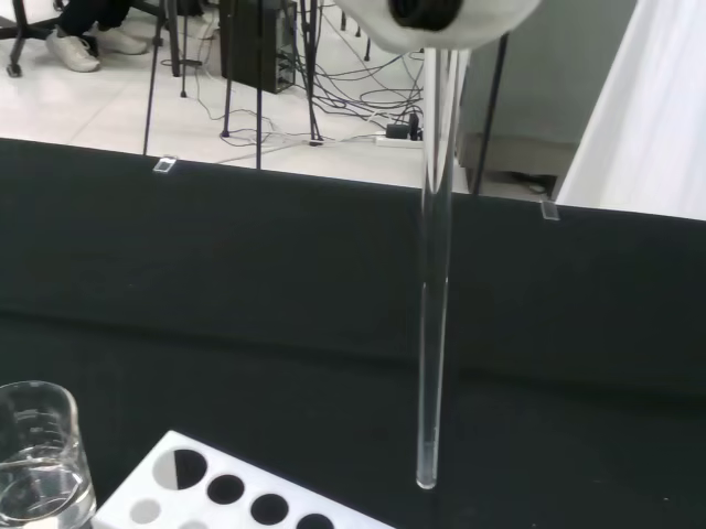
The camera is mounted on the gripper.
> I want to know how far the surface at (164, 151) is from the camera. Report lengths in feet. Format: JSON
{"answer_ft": 8.1}
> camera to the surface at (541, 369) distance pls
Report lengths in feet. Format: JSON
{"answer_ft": 2.1}
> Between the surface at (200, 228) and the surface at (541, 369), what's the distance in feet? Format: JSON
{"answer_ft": 1.3}
